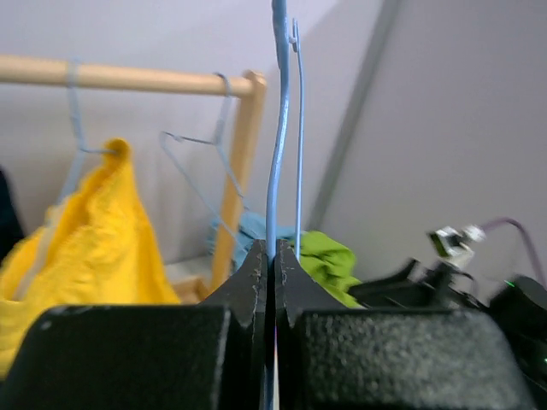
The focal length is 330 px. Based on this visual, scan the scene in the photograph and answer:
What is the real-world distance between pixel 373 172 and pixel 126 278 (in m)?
0.75

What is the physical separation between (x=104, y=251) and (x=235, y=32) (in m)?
0.51

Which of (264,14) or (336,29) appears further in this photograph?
(336,29)

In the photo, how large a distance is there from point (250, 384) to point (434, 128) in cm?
91.7

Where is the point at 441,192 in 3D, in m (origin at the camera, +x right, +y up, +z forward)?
(0.425, 0.039, 0.855)

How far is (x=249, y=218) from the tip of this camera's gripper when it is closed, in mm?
731

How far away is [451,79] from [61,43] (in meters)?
0.82

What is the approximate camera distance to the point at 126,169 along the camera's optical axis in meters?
0.54

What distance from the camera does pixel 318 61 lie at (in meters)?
0.87

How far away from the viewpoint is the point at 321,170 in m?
1.12

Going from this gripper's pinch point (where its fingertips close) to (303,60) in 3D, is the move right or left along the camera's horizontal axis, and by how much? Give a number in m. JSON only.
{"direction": "right", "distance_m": 0.071}

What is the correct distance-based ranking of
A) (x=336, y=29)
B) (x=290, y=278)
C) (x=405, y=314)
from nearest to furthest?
(x=405, y=314) → (x=290, y=278) → (x=336, y=29)

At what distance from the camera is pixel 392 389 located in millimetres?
29

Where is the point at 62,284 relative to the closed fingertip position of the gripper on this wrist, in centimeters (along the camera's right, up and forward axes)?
(-24.3, -7.0, 22.9)

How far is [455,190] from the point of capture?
0.83 m

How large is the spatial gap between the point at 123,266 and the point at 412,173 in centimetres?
74.7

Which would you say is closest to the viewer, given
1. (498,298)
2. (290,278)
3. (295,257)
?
(290,278)

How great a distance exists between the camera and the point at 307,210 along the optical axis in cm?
119.1

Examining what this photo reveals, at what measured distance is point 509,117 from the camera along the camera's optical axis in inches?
28.13

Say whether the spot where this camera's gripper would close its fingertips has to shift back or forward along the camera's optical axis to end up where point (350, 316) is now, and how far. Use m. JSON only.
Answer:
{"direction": "back", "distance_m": 0.116}

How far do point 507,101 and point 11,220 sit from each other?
0.94m

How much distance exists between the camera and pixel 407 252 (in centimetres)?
95.8

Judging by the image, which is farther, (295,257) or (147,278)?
(147,278)

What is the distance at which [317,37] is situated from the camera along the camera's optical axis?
824 millimetres

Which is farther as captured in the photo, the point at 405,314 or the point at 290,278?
the point at 290,278

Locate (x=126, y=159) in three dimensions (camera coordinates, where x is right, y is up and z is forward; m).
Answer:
(-0.242, 0.078, 0.535)

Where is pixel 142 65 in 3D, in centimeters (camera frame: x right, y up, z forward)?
(-25.6, 27.2, 63.2)
